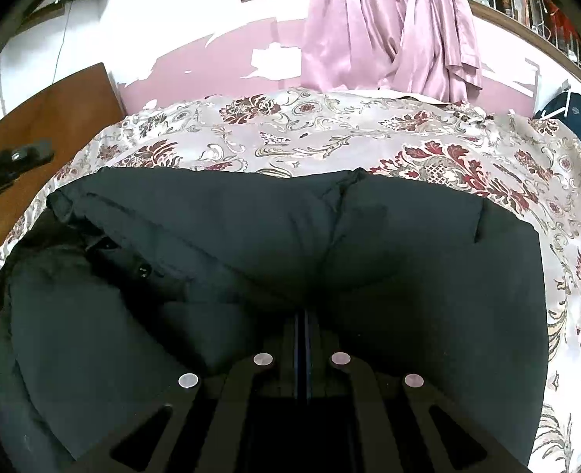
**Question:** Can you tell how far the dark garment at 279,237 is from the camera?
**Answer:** Depth: 5 inches.

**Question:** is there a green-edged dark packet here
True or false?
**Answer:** False.

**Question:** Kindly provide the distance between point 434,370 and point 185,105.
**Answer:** That's roughly 37 inches.

